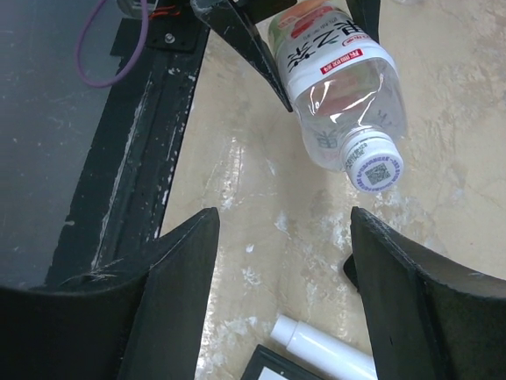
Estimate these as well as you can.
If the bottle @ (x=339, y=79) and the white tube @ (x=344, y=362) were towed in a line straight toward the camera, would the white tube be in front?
no

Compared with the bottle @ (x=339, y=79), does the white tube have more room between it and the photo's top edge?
yes

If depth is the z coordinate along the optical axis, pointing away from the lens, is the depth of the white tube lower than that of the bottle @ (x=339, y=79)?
no

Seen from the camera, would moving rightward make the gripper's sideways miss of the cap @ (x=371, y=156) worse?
no

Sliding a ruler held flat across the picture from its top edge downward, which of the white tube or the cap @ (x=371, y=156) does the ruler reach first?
the cap

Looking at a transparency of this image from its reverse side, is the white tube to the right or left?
left

